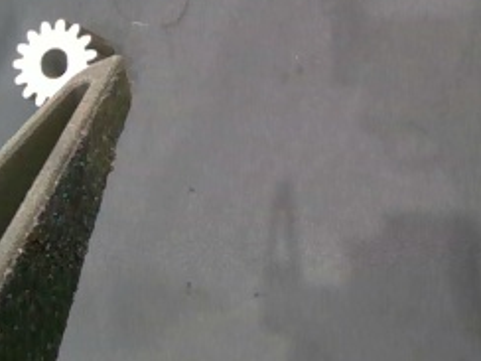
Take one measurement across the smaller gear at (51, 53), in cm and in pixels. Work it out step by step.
True span ≈ 3.9 cm
Edge pixels: (16, 84), (79, 31)
Span in pixels = √((79 - 16)² + (84 - 31)²) = 82 px
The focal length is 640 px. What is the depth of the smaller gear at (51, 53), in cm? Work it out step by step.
Distance from the camera = focal length × true span / span in pixels = 640 × 3.9 / 82 = 30.4 cm
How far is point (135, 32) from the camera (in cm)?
32.4
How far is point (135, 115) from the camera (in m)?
0.32
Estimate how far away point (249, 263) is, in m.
0.30
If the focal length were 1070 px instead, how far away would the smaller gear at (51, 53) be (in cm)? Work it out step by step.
Distance from the camera = focal length × true span / span in pixels = 1070 × 3.9 / 82 = 50.9 cm
